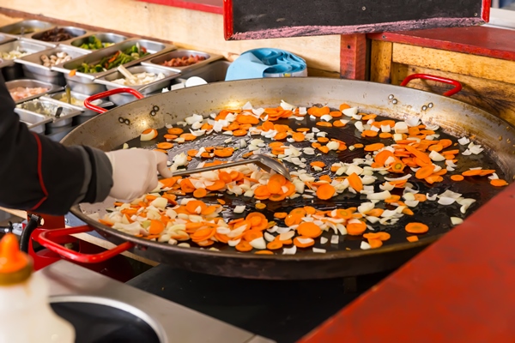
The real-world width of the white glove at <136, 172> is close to 0.08 meters.
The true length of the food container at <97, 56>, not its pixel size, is 0.31 meters.
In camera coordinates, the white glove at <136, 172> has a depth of 1.82 meters.
